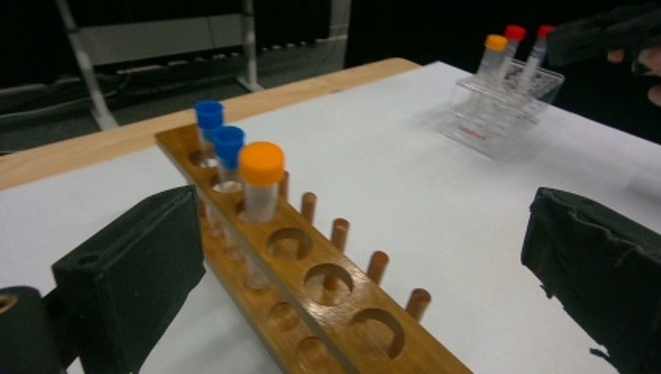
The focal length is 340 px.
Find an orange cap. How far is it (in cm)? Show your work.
Location: (261, 155)
Edges: (261, 142), (261, 186)
Size in the image = 186 - 142 = 44 px
Real size ≈ 2.1 cm
Depth = focal length × real size / size in the image = 340 × 2.1 / 44 = 16.2 cm
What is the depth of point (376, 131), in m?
0.44
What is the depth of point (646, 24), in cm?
27.6
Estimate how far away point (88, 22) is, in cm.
141.9
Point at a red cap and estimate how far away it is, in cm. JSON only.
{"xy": [515, 31], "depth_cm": 41.2}
